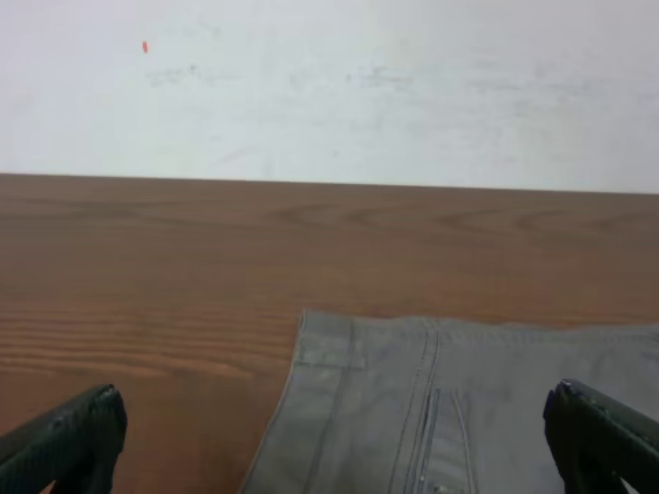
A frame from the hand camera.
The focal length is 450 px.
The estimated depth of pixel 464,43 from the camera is 20.5 inches.
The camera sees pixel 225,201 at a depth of 21.5 inches.
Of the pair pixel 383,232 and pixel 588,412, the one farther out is pixel 383,232.
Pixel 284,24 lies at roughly 20.0 inches from the camera.
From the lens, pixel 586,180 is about 24.1 inches away.
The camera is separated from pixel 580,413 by 3.2 inches.
